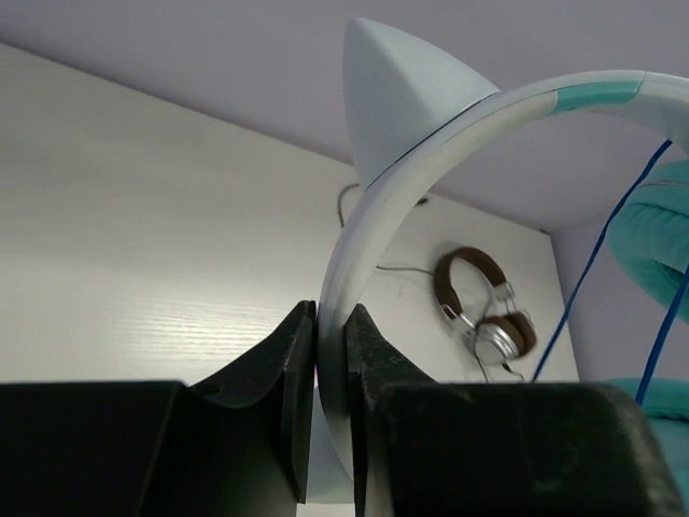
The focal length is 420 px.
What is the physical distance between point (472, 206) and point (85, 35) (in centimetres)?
63.6

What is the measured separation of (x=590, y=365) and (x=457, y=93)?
2.884 feet

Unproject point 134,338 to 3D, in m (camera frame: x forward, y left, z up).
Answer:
(0.404, 0.206, -0.071)

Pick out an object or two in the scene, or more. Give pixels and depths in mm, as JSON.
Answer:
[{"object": "teal ear cup", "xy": [657, 232], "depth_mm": 133}]

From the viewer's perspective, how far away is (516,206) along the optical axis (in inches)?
31.89

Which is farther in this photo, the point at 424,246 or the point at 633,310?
the point at 633,310

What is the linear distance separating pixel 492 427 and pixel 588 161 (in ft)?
2.496

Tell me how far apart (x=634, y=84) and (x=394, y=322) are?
501mm

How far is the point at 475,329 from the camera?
0.646m

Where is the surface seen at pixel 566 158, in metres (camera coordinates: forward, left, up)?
(0.664, -0.348, 0.168)

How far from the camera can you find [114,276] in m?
0.410

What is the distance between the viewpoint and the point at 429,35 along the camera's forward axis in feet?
1.426

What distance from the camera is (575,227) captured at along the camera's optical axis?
0.898m

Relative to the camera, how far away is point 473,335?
25.53 inches

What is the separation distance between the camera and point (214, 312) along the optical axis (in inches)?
17.96

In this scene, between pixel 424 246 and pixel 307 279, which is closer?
pixel 307 279

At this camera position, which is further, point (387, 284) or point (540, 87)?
point (387, 284)

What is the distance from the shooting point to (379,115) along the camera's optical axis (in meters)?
0.121
